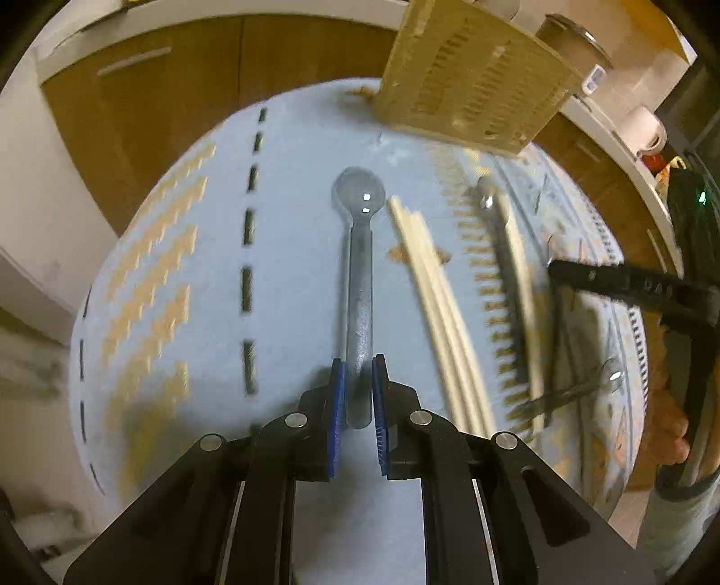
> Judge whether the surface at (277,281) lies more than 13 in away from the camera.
No.
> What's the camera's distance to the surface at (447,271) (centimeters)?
Around 17.0 cm.
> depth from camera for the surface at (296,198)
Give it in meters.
Around 0.163 m.
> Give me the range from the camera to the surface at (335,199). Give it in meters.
Around 0.169 m.
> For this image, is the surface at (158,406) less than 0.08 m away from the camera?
No.
